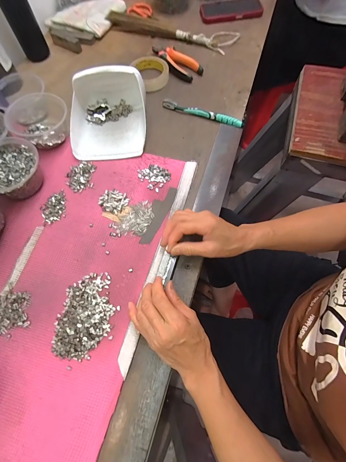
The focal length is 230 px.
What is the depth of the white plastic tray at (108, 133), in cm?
46.6
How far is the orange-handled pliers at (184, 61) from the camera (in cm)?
57.0
